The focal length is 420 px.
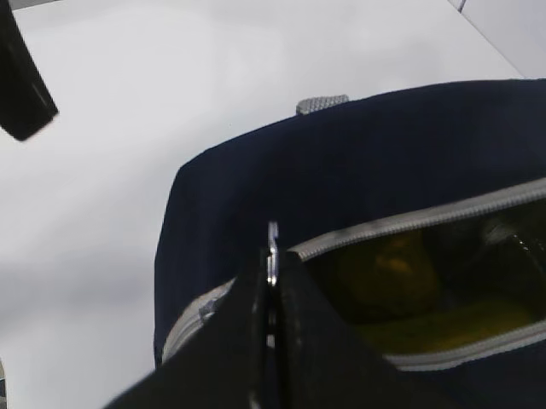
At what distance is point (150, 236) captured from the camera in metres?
0.372

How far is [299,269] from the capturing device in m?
0.102

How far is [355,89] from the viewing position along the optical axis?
49.6 cm

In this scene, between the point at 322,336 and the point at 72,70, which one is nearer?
the point at 322,336

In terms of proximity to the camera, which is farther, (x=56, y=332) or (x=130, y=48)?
(x=130, y=48)

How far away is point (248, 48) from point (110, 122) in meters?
0.198

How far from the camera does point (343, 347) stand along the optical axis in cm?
7.2

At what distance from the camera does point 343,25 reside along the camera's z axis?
561 millimetres

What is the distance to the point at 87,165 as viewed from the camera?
41.0 centimetres

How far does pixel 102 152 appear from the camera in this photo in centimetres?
42.0

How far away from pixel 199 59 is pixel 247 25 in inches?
3.56

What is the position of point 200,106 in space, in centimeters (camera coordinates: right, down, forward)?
(-8.4, -9.2, 46.8)

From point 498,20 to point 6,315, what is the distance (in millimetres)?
603

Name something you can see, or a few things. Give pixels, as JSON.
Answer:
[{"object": "yellow pear", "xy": [393, 272]}, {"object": "banana", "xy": [457, 329]}]

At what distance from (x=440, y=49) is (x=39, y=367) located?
541mm

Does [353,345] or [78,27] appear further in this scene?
[78,27]

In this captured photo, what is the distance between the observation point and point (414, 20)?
0.566 meters

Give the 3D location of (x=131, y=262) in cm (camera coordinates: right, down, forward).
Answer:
(-12.2, 6.2, 35.8)
